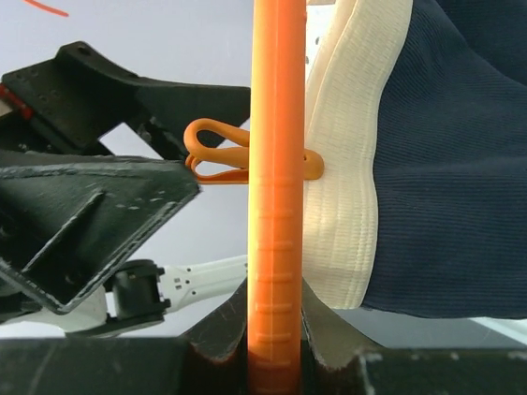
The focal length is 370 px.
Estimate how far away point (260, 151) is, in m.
0.069
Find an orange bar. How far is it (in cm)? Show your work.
Location: (275, 225)
Endpoints: (248, 224), (301, 225)
Span in the image = sqrt((301 - 248)**2 + (225 - 224)**2) = 53 px
Actual span ~ 1.0 cm
Depth = focal length * actual span / span in the image = 370 * 1.0 / 53 = 7.0 cm
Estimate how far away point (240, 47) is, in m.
0.825
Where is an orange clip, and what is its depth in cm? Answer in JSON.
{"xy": [236, 156], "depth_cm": 13.1}
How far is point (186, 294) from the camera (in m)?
0.531
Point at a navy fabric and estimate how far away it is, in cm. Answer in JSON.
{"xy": [473, 161], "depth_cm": 18.4}
